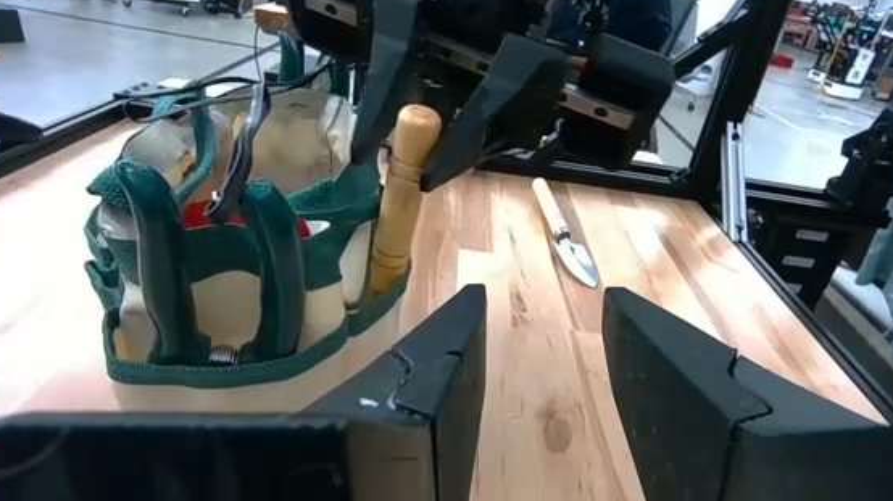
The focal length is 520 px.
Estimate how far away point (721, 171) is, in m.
0.656
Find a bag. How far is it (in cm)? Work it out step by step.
Position in the image: (249, 321)
Endpoints: (97, 291), (372, 233)
Span in pixels = sqrt((372 - 97)**2 + (291 - 233)**2) = 281 px
Physical span ~ 11.0 cm
Depth = focal length * physical span / span in pixels = 520 * 11.0 / 281 = 20.4 cm
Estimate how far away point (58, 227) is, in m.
0.410
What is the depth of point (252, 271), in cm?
18.4
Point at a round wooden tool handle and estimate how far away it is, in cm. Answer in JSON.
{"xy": [418, 128], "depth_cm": 20.0}
